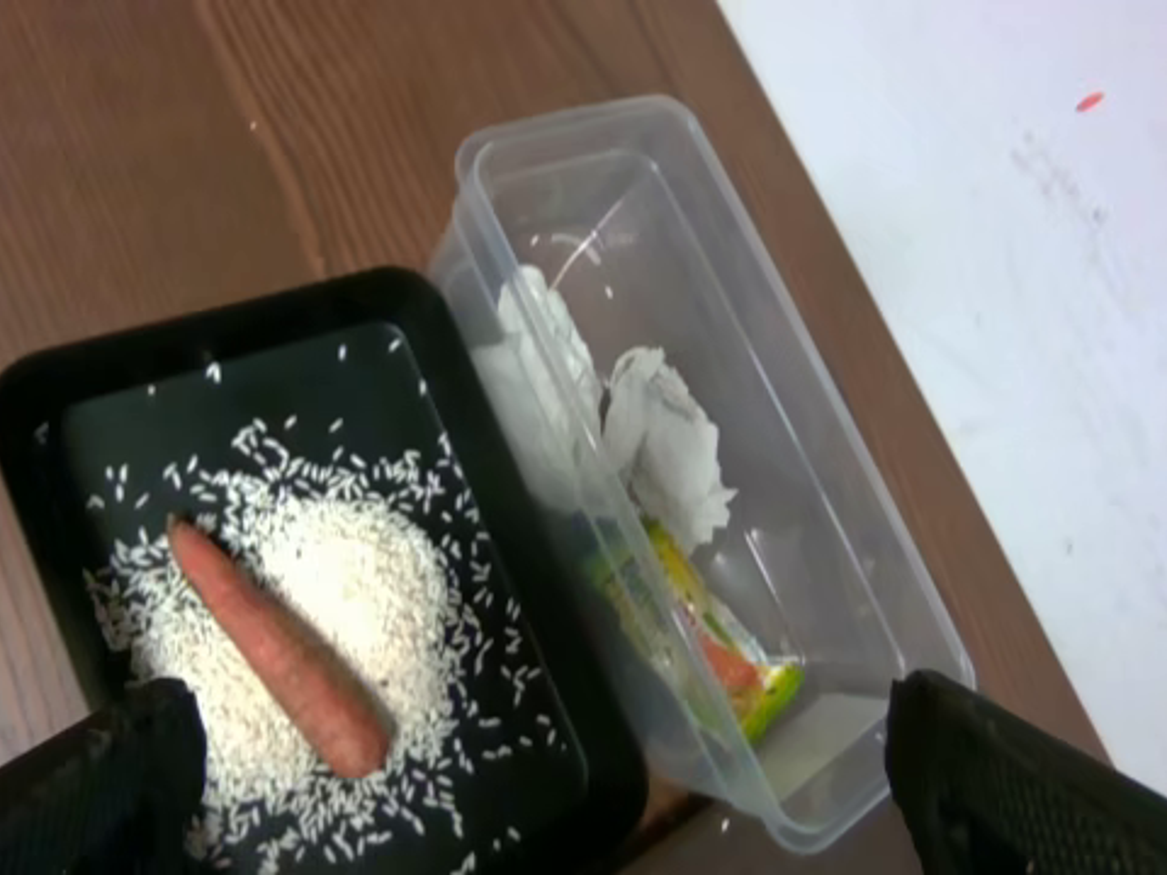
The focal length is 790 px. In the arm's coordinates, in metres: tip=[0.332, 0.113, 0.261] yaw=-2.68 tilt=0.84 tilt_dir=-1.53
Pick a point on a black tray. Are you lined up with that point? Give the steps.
Black tray: pixel (103, 402)
Spot straight below the gripper: (270, 685)
Offset right in the image ≈ -0.078 m
Offset up in the image ≈ 0.113 m
Image right, in the arm's axes = (cos(yaw), sin(yaw)) = (cos(-2.68), sin(-2.68)) = (-0.895, -0.445)
Image up, in the arm's axes = (-sin(yaw), cos(yaw)) = (0.445, -0.895)
Move = offset right × image right + offset up × image up = -0.078 × (-0.895, -0.445) + 0.113 × (0.445, -0.895) = (0.120, -0.066) m
Goal = tip + move = (0.332, 0.113) + (0.120, -0.066) = (0.452, 0.047) m
Length of the move = √(0.120² + (-0.066)²) = 0.137 m
Lined up (within 0.02 m)? 0.137 ≥ 0.02, so no
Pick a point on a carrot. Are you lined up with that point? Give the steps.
Carrot: pixel (319, 693)
Spot straight below the gripper: (270, 685)
Offset right in the image ≈ 0.019 m
Offset up in the image ≈ -0.003 m
Image right, in the arm's axes = (cos(yaw), sin(yaw)) = (cos(-2.68), sin(-2.68)) = (-0.895, -0.445)
Image up, in the arm's axes = (-sin(yaw), cos(yaw)) = (0.445, -0.895)
Move = offset right × image right + offset up × image up = 0.019 × (-0.895, -0.445) + (-0.003) × (0.445, -0.895) = (-0.018, -0.006) m
Goal = tip + move = (0.332, 0.113) + (-0.018, -0.006) = (0.314, 0.107) m
Length of the move = √((-0.018)² + (-0.006)²) = 0.019 m
Lined up (within 0.02 m)? 0.019 < 0.02, so yes
